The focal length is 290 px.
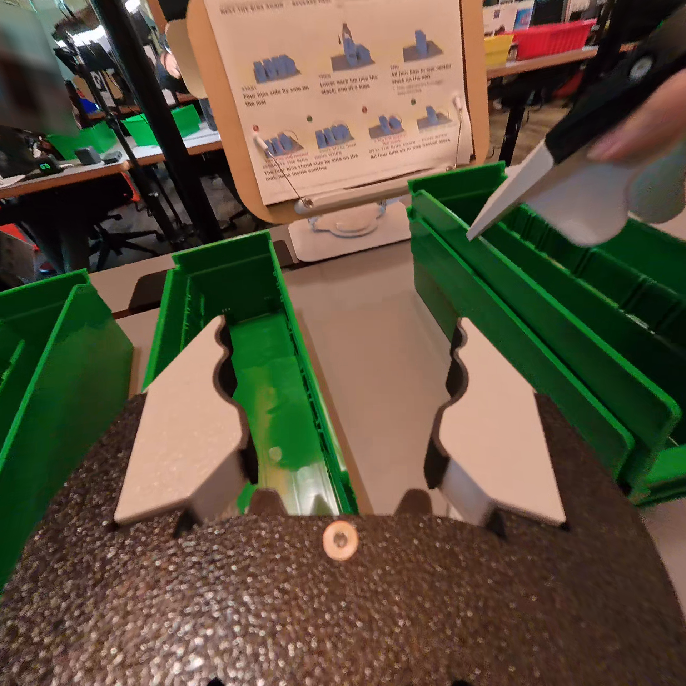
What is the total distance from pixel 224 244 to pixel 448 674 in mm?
342

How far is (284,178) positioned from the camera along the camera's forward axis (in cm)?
34.5

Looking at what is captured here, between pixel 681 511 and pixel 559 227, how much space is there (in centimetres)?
20.0

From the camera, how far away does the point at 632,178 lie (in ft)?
0.439

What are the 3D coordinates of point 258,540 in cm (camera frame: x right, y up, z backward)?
(-1.5, -3.4, -5.0)

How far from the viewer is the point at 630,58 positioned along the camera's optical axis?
0.366 feet

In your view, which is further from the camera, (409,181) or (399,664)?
(409,181)

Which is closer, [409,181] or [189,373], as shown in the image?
[189,373]

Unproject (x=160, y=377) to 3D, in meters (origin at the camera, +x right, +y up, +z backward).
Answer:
(-0.058, -0.011, -0.091)

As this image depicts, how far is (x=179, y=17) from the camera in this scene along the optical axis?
1.070 m

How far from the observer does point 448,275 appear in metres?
0.261

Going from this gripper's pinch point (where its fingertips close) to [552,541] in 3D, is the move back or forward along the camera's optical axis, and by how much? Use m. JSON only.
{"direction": "back", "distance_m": 0.099}

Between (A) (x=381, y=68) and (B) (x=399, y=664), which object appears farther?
(A) (x=381, y=68)

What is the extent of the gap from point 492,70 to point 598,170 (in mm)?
1890

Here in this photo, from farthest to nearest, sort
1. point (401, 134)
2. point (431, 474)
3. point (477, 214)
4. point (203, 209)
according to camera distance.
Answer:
point (203, 209), point (401, 134), point (477, 214), point (431, 474)

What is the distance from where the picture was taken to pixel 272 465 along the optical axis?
0.238 meters

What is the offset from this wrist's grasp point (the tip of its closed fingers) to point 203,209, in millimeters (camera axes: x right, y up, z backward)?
(-339, 309, -546)

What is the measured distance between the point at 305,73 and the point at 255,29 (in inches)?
2.43

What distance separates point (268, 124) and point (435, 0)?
0.239m

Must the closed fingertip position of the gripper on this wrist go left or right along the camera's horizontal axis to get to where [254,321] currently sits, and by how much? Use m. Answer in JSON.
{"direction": "left", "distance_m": 0.114}

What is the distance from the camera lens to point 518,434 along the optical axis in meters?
0.074

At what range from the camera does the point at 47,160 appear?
1.243 meters

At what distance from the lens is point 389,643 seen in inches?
1.56

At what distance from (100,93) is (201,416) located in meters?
1.592

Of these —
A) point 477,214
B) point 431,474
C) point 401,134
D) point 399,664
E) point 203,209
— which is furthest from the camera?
point 203,209

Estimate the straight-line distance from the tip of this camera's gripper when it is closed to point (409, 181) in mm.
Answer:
219

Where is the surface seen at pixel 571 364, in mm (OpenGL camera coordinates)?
(116, -11, -146)
